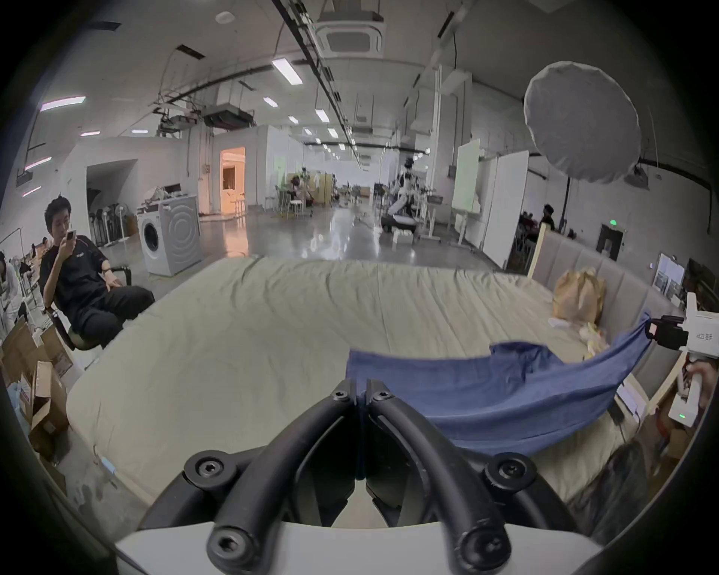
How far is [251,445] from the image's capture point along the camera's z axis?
276mm

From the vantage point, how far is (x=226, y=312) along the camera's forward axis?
2.015ft

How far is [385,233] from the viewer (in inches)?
161.00

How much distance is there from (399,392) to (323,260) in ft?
2.724

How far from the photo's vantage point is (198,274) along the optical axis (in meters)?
0.857

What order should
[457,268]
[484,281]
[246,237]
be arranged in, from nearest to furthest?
[484,281] → [457,268] → [246,237]

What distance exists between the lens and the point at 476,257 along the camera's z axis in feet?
10.717

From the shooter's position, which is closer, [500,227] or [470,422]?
[470,422]

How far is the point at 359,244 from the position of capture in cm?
336.8

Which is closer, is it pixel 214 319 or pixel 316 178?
pixel 214 319

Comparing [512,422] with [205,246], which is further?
[205,246]

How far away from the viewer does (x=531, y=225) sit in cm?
298.8

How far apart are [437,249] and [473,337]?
9.954 ft

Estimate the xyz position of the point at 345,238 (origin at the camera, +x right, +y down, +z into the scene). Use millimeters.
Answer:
(-243, -876, 3669)

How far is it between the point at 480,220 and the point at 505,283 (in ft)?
10.002

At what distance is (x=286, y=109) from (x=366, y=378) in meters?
7.971

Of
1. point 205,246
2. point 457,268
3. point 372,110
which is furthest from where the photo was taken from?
point 372,110

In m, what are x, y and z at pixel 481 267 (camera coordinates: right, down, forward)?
(1.769, -0.302, 2.778)

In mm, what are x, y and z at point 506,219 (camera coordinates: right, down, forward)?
(2120, -993, 2514)

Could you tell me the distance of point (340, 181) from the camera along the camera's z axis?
6.502 m

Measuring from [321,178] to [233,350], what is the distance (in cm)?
690.9

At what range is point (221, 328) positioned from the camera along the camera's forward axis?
545mm

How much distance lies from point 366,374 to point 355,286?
0.440m
